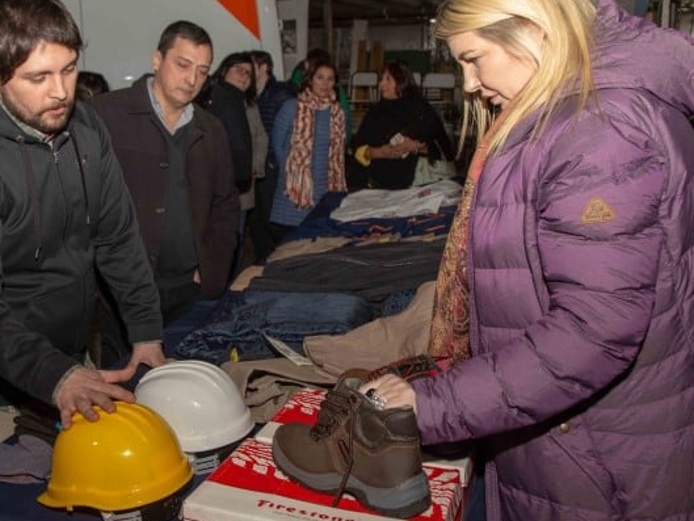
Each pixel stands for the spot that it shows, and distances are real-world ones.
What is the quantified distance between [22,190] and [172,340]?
102 cm

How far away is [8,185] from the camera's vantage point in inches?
74.8

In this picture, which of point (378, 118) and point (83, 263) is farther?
point (378, 118)

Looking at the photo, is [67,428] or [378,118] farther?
[378,118]

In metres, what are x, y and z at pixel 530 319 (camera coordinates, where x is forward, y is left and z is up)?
(1.32, -0.31, -0.10)

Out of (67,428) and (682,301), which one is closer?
(682,301)

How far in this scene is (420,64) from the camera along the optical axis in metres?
16.2

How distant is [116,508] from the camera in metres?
1.54

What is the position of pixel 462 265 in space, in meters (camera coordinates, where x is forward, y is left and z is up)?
(1.57, -0.23, -0.01)

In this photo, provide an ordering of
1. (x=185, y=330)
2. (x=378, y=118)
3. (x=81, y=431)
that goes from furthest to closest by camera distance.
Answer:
1. (x=378, y=118)
2. (x=185, y=330)
3. (x=81, y=431)

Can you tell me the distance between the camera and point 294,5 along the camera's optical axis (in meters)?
9.59

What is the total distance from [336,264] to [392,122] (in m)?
3.20

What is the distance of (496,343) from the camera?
1380 mm

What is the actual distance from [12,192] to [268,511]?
1.05 metres

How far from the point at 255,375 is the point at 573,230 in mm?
1184

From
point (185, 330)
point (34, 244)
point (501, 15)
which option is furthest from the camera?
point (185, 330)

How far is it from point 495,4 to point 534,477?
0.84 metres

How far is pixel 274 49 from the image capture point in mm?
6327

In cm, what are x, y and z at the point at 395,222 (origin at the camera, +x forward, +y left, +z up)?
(406, -25, 20)

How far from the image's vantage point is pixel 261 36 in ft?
20.6

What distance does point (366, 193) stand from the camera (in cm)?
481

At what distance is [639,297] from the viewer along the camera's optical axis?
121cm

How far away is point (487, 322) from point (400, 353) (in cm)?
91
